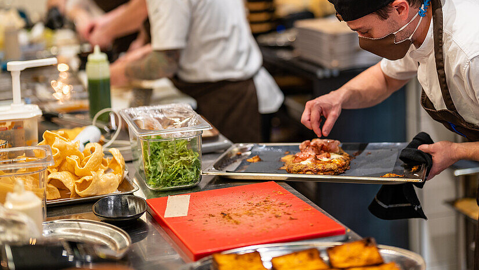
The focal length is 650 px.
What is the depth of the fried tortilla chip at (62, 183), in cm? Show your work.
Edge pixels: (47, 183), (75, 183)
Real span ≈ 7.7 cm
Span in the image = 75 − 47 = 28 px
Depth = focal length × real span ÷ span in the image = 650 × 7.7 ÷ 28 = 178.8 cm
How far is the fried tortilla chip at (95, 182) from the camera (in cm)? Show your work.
Edge pixels: (75, 184), (121, 179)
Real span ≈ 13.0 cm
Span in the image = √((121 − 75)² + (184 − 179)²) = 46 px
Depth = focal length × real span ÷ span in the image = 650 × 13.0 ÷ 46 = 183.7 cm
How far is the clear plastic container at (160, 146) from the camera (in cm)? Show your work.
Edge pixels: (128, 126), (211, 126)
Real span ≈ 24.1 cm
Span in the image = 211 − 128 = 83 px
Depth = focal length × real span ÷ span in the image = 650 × 24.1 ÷ 83 = 188.7 cm
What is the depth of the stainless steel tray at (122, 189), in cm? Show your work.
Edge pixels: (46, 202), (137, 185)
Real span ≈ 25.8 cm
Span in the image = √((137 − 46)² + (202 − 185)²) = 93 px
Depth = focal length × real span ÷ span in the image = 650 × 25.8 ÷ 93 = 180.3 cm
